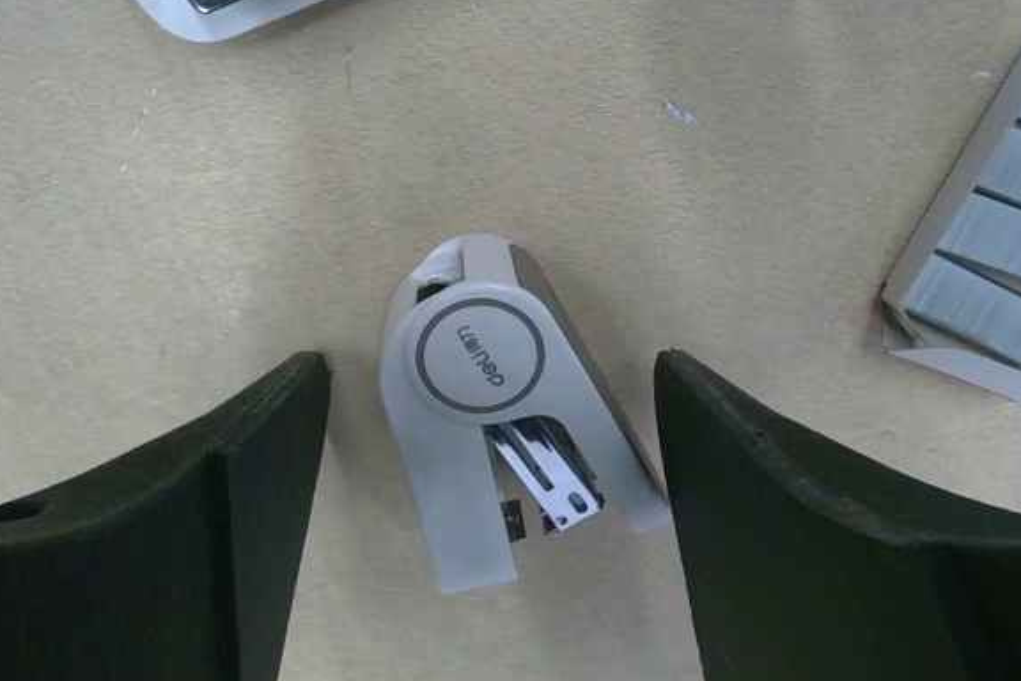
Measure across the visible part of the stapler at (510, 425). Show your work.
True size ≈ 6.0 cm
Edges: (443, 244), (551, 535)
Apparent size = √((551 - 443)² + (535 - 244)²) = 310 px
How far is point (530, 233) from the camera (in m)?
0.148
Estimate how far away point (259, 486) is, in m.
0.105
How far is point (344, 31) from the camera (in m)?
0.132
